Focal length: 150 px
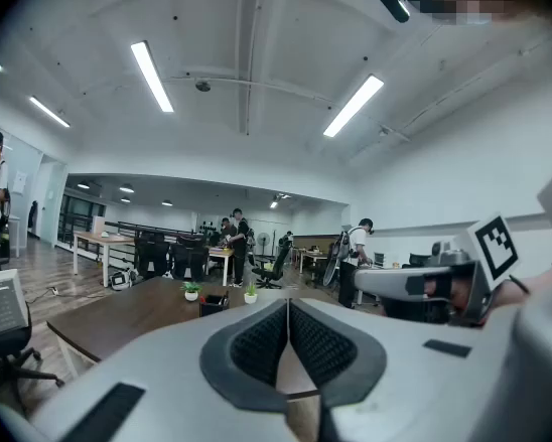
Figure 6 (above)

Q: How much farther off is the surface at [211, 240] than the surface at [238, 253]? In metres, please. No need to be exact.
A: 0.9m
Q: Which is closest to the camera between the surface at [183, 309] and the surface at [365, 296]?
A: the surface at [183, 309]
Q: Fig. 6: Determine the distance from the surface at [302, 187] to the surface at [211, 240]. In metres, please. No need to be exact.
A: 2.8m
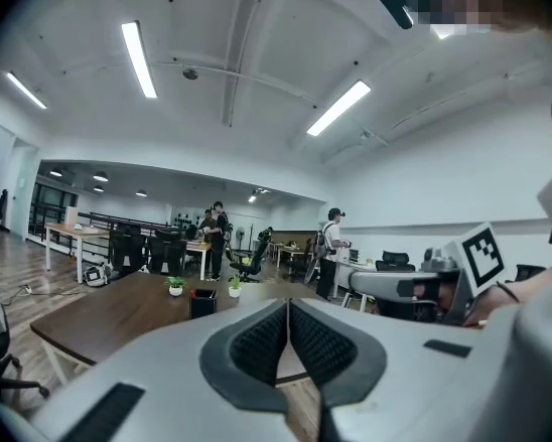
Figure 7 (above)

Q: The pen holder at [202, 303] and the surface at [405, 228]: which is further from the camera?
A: the surface at [405, 228]
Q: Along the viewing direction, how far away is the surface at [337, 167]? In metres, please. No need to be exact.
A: 3.8m
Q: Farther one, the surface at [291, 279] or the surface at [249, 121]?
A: the surface at [291, 279]
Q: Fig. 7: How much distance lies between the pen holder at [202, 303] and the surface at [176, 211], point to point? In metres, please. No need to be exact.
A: 5.5m
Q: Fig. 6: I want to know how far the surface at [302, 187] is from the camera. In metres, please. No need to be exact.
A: 3.4m
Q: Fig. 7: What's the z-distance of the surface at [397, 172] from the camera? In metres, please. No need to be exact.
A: 2.2m
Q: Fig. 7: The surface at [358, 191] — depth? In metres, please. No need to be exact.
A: 3.1m
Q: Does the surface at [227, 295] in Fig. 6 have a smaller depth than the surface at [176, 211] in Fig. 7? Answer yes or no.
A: yes
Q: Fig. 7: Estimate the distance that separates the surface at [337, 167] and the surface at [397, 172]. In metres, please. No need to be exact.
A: 1.8m
